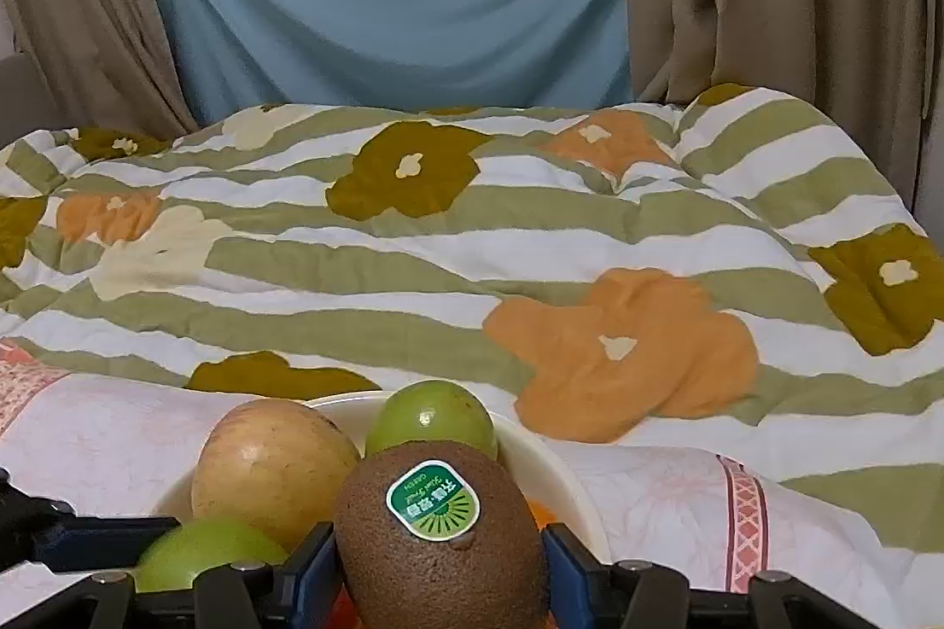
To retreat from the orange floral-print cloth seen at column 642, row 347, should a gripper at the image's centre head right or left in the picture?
left

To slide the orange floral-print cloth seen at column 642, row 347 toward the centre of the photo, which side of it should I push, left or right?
right

